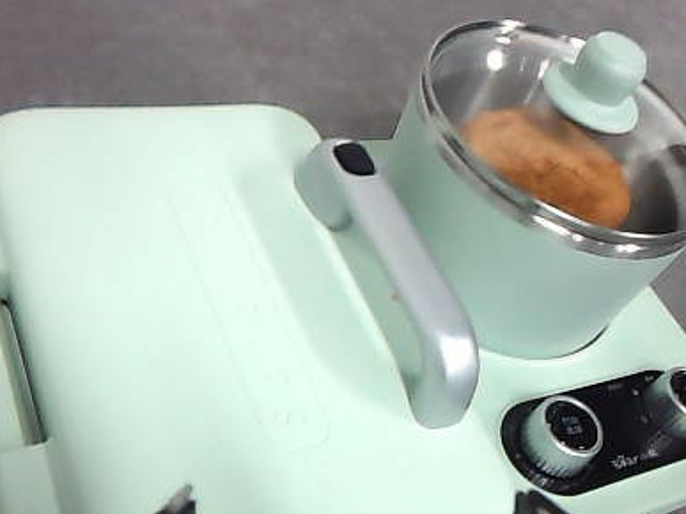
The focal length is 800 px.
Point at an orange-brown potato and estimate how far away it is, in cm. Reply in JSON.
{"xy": [545, 163], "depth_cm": 38.5}
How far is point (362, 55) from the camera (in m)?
0.642
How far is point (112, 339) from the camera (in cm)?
30.7
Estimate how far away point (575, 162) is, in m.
0.386
